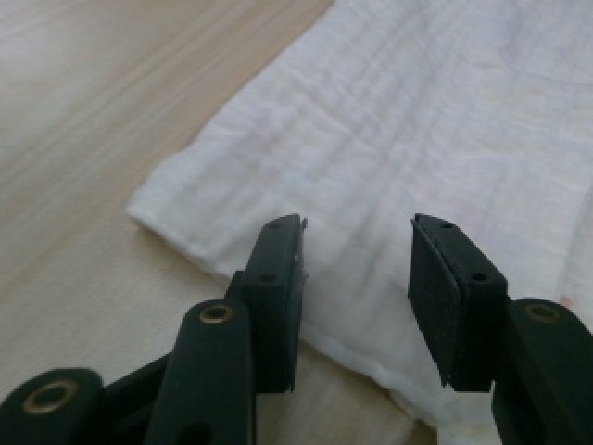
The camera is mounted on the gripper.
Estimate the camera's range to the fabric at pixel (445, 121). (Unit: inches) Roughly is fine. It's 6 in away.
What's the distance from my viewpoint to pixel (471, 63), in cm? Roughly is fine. Estimated at 18 cm.
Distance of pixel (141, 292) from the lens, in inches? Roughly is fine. It's 4 in away.
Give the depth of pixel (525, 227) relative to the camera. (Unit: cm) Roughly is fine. Depth: 14 cm.
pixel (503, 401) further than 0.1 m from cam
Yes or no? no
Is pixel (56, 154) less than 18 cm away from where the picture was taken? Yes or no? yes
